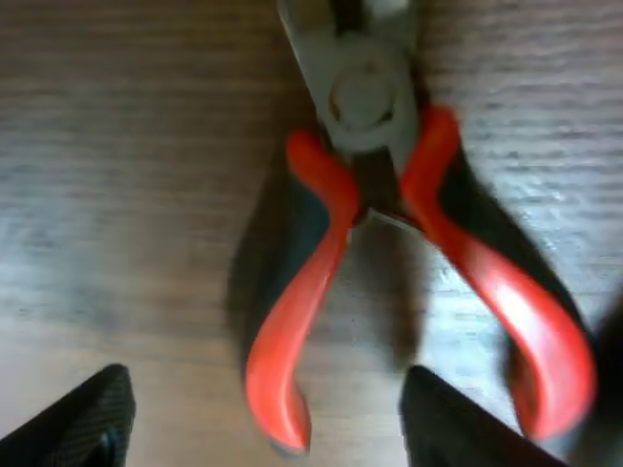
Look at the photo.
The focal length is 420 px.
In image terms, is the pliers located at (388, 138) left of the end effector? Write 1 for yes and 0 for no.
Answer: 0
